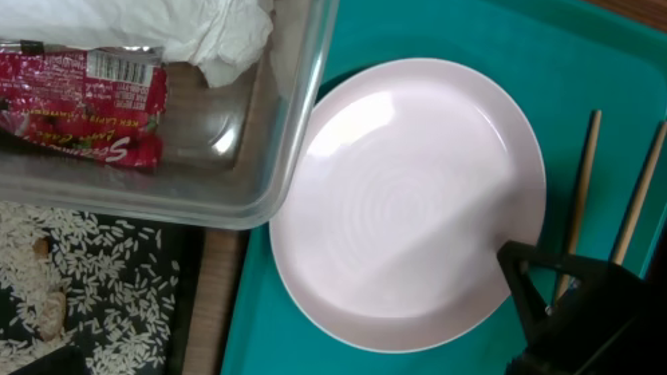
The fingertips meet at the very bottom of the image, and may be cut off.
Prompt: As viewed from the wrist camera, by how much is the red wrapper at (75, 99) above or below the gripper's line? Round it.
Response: Up by 1 inch.

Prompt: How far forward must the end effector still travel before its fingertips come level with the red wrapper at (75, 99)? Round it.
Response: 6 inches.

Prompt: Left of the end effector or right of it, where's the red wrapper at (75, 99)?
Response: Left.

